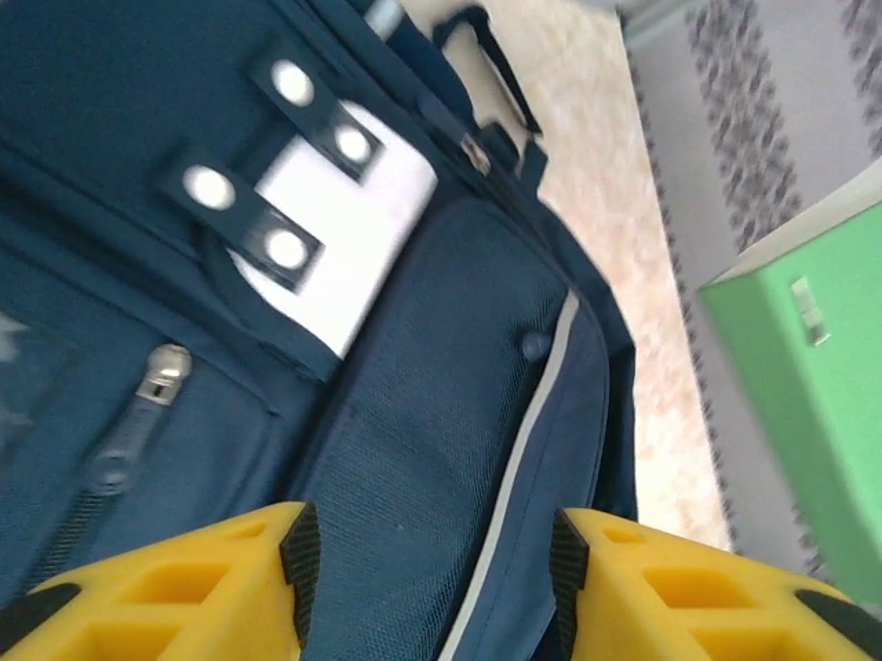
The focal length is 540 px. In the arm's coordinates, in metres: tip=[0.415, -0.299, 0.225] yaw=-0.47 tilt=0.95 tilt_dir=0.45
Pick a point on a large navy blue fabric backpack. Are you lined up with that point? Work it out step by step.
Large navy blue fabric backpack: at (292, 281)
Going straight down, the gripper lands at: (215, 501)
Error right in the image ~ 0.017 m
Error up in the image ~ 0.078 m
Image right, in the arm's axes = (cos(yaw), sin(yaw)) = (cos(-0.47), sin(-0.47)) = (0.892, -0.453)
Image up, in the arm's axes = (-sin(yaw), cos(yaw)) = (0.453, 0.892)
Move = error right * image right + error up * image up = 0.017 * (0.892, -0.453) + 0.078 * (0.453, 0.892) = (0.050, 0.062) m
New position = tip + move = (0.415, -0.299) + (0.050, 0.062) = (0.465, -0.237) m
Distance to move = sqrt(0.050**2 + 0.062**2) = 0.080 m
Lined up (within 0.02 m)? 0.080 >= 0.02, so no
